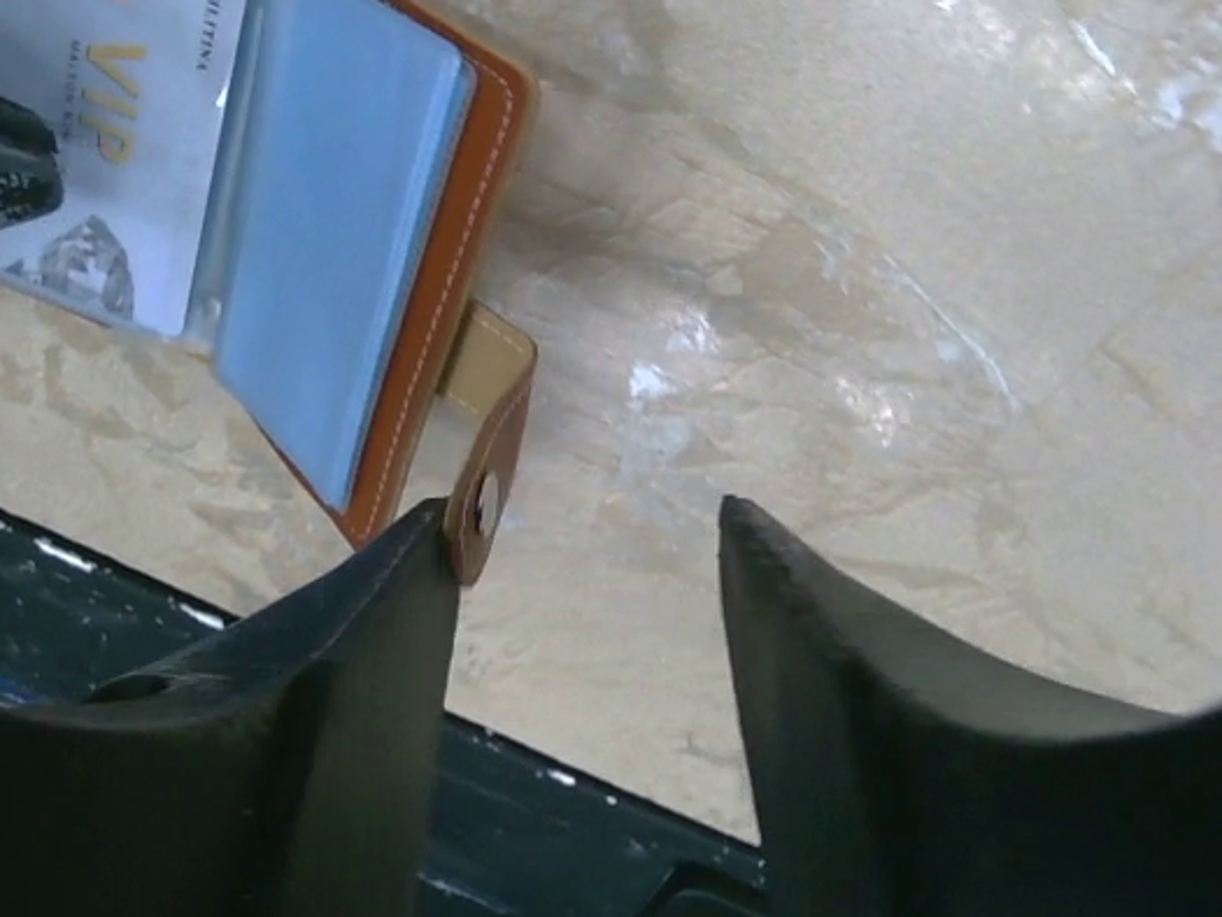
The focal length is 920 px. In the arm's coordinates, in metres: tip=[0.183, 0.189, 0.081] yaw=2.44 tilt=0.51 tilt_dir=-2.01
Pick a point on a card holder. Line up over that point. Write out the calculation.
Card holder: pixel (299, 222)
Spot straight below the gripper: (630, 373)
Offset right in the image ≈ -0.063 m
Offset up in the image ≈ 0.039 m
Image right, in the arm's axes = (cos(yaw), sin(yaw)) = (cos(2.44), sin(2.44)) = (-0.764, 0.645)
Image up, in the arm's axes = (-sin(yaw), cos(yaw)) = (-0.645, -0.764)
Move = offset right * image right + offset up * image up = -0.063 * (-0.764, 0.645) + 0.039 * (-0.645, -0.764) = (0.023, -0.070) m
Goal = tip + move = (0.183, 0.189) + (0.023, -0.070) = (0.206, 0.119) m
Distance to move = sqrt(0.023^2 + (-0.070)^2) = 0.074 m
Lined up to begin with (within 0.02 m)? 0.074 >= 0.02, so no
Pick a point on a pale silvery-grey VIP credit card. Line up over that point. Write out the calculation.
Pale silvery-grey VIP credit card: pixel (105, 22)
Spot straight below the gripper: (630, 373)
Offset right in the image ≈ -0.106 m
Offset up in the image ≈ 0.076 m
Image right, in the arm's axes = (cos(yaw), sin(yaw)) = (cos(2.44), sin(2.44)) = (-0.764, 0.645)
Image up, in the arm's axes = (-sin(yaw), cos(yaw)) = (-0.645, -0.764)
Move = offset right * image right + offset up * image up = -0.106 * (-0.764, 0.645) + 0.076 * (-0.645, -0.764) = (0.032, -0.126) m
Goal = tip + move = (0.183, 0.189) + (0.032, -0.126) = (0.215, 0.063) m
Distance to move = sqrt(0.032^2 + (-0.126)^2) = 0.130 m
Lined up to begin with (within 0.02 m)? 0.130 >= 0.02, so no
